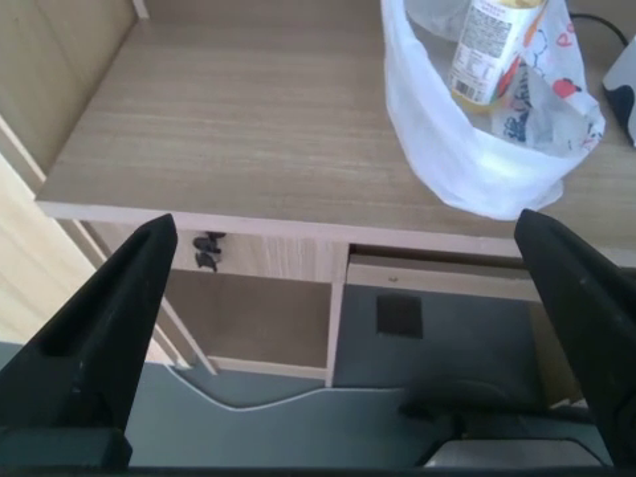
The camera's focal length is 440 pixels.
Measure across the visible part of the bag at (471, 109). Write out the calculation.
Physical size ≈ 20.4 cm
Endpoints: (387, 109), (599, 109)
Size in the image = 599 − 387 = 212 px
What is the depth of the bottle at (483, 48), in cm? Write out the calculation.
Physical size ≈ 6.2 cm
Endpoints: (460, 41), (519, 59)
Size in the image = √((519 − 460)² + (59 − 41)²) = 62 px
Depth = focal length × physical size ÷ size in the image = 440 × 6.2 ÷ 62 = 44.0 cm
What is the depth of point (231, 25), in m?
0.603
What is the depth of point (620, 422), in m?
0.086
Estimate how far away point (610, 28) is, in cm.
58.5
